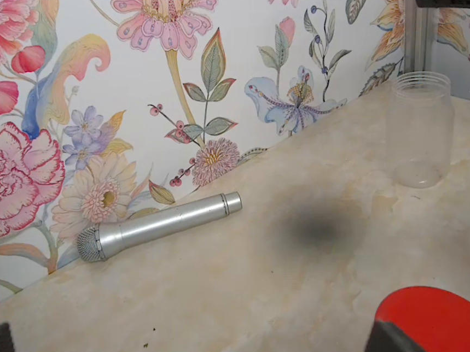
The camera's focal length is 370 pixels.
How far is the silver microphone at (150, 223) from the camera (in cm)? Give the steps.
Real size: about 22.8 cm
Endpoints: (77, 250), (237, 193)
Size in pixels = sqrt((237 - 77)^2 + (250 - 193)^2) = 170 px
Depth = focal length * real size / size in pixels = 370 * 22.8 / 170 = 49.6 cm
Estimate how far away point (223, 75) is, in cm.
55.6
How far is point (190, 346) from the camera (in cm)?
37.9
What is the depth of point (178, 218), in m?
0.508
